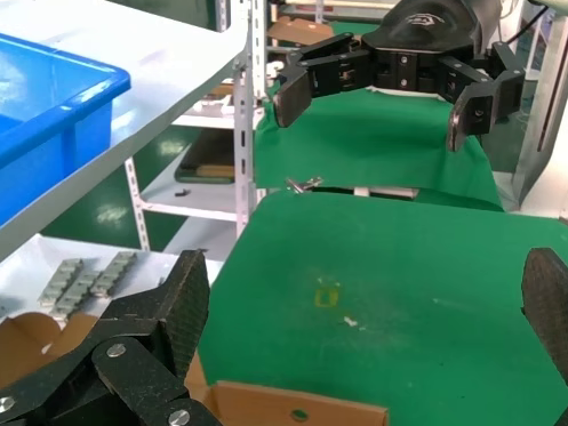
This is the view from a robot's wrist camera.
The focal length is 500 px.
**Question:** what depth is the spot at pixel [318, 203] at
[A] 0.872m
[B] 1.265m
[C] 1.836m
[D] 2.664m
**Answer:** [A] 0.872m

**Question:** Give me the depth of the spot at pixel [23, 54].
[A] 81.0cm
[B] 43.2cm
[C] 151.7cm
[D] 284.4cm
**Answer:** [B] 43.2cm

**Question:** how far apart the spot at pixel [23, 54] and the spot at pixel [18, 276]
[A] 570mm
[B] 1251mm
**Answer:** [A] 570mm

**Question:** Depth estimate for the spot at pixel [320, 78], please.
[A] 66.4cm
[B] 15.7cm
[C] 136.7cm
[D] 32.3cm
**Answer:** [D] 32.3cm

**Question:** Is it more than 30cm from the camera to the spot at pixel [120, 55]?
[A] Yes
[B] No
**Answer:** [A] Yes

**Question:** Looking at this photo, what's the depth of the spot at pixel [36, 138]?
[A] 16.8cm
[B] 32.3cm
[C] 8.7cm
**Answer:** [B] 32.3cm

